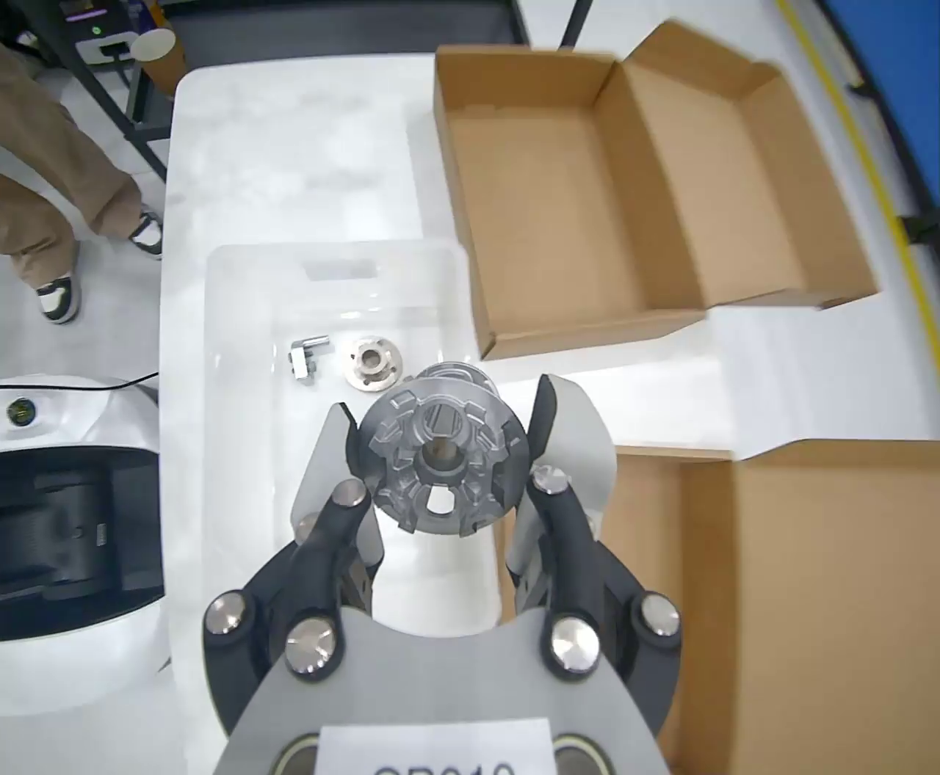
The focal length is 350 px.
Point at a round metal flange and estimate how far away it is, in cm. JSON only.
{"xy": [373, 362], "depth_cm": 35.1}
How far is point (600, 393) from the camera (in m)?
0.372
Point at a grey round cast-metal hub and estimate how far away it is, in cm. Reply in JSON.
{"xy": [442, 448], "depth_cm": 11.4}
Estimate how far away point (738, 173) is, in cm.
40.9
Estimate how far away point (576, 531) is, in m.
0.075
